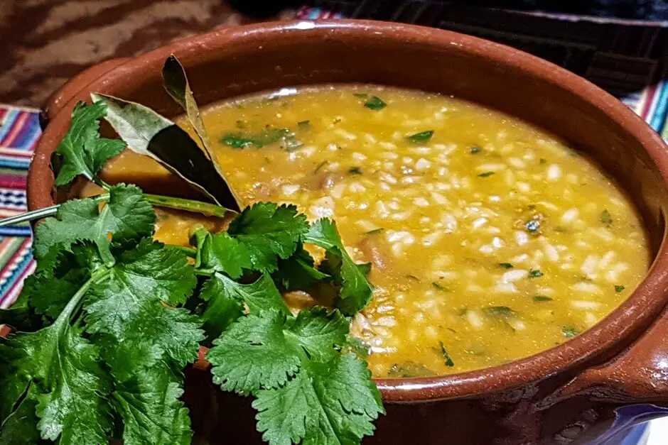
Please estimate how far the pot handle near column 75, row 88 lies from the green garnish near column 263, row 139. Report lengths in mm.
Approx. 85 mm
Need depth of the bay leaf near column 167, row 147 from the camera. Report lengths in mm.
Approx. 449 mm
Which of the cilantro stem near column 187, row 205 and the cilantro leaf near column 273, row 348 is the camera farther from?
The cilantro stem
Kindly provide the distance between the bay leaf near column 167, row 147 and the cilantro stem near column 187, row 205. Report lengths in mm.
Approx. 40 mm
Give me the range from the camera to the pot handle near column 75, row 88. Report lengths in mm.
Approx. 480 mm
